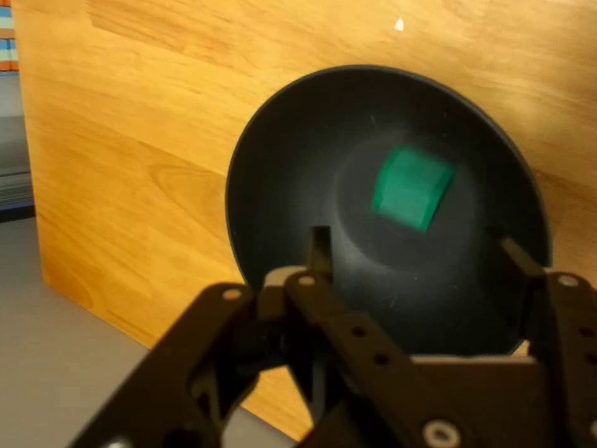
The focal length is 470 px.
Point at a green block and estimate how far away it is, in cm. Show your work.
Location: (415, 175)
Edges: (394, 220), (426, 154)
Apparent span = sqrt((426 - 394)^2 + (220 - 154)^2) = 73 px
Actual span ≈ 4.2 cm
Distance from the camera = focal length * actual span / apparent span = 470 * 4.2 / 73 = 27.0 cm
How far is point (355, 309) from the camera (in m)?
0.299
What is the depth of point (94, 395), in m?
0.458
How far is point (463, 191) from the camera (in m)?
0.260
